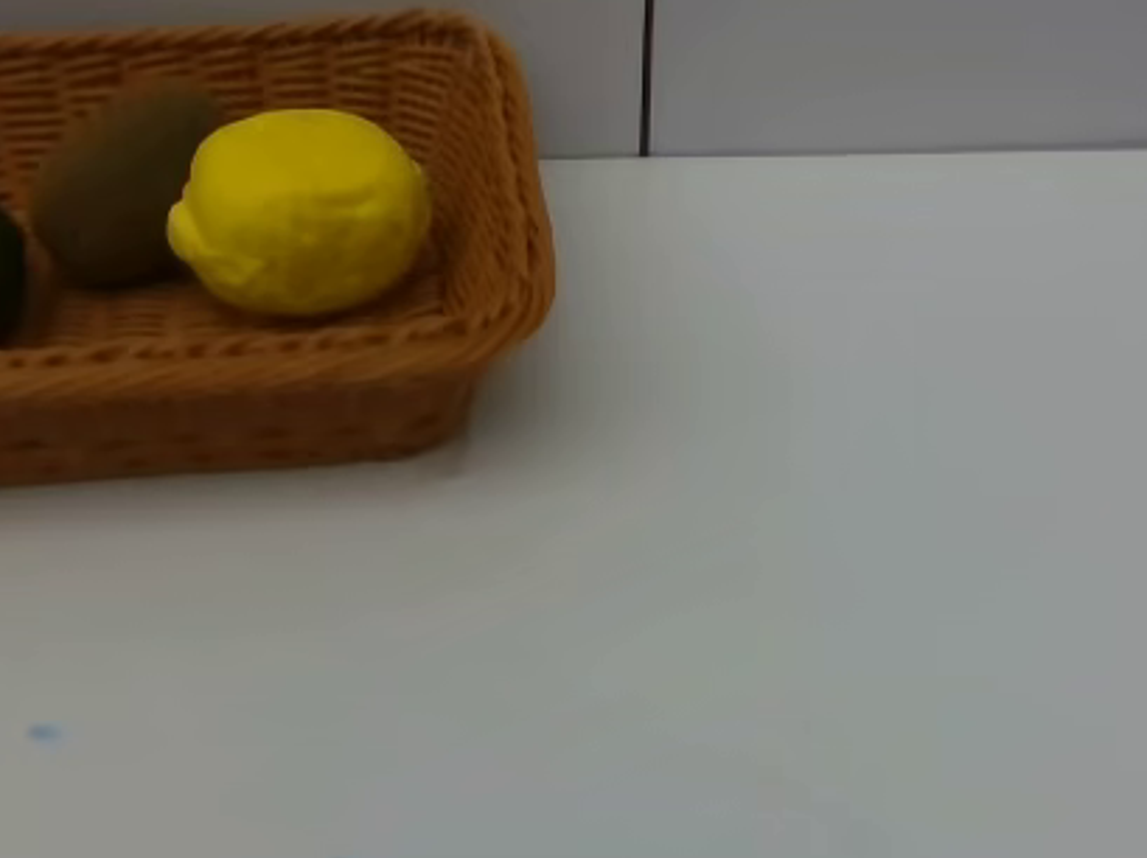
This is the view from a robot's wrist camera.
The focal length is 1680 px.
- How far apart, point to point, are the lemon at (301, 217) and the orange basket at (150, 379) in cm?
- 9.3 cm
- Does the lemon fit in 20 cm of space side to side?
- Yes
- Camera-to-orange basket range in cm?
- 47.9 cm
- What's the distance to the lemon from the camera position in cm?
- 54.0 cm
